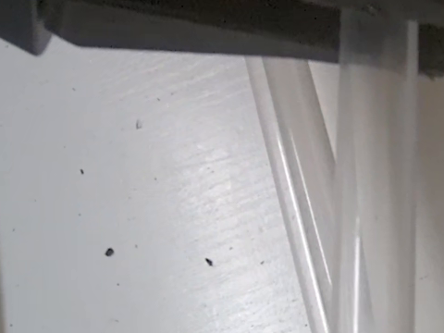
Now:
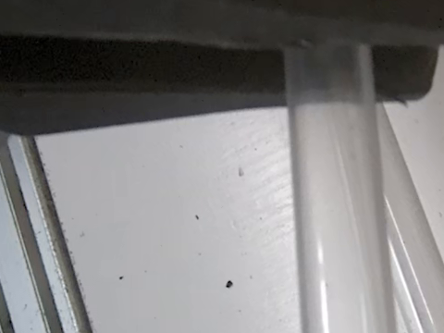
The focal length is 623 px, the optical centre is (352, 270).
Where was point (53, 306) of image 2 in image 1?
out of view
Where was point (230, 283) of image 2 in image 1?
[111, 251]
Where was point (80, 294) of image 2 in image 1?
out of view
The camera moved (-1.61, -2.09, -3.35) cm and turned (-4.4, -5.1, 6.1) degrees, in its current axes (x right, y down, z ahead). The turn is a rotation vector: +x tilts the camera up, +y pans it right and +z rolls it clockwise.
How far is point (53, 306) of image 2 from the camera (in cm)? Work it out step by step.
Match in image 1: out of view, so can't triangulate
Depth by eye: about 29.3 cm
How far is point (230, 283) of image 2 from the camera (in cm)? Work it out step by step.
Match in image 1: (111, 251)
Lens distortion: small
Corrected for the turn = (111, 251) rotated by (4.4, 5.1, -6.1) degrees = (169, 226)
Parallax in x = 169 - 230 = -61 px
Pixels from centre = 169 - 352 = -183 px
Depth = (focal length * move right - pixels from centre * move ahead) / parallax = (623 * (-1.61) - (-183) * (-3.35)) / (-61) = (-1003.03 - 613.05) / (-61) = -1616.08 / (-61) = 26.5 cm
